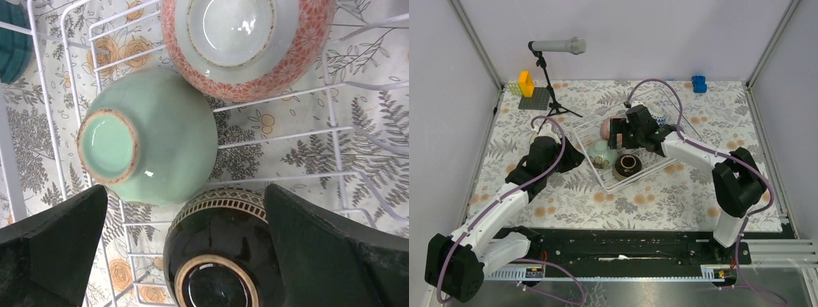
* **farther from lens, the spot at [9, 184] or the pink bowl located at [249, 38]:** spot at [9, 184]
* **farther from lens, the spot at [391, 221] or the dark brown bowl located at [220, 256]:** spot at [391, 221]
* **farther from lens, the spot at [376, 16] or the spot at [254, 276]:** spot at [376, 16]
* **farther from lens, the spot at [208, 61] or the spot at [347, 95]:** spot at [347, 95]
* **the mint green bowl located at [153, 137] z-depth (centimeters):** 17.5
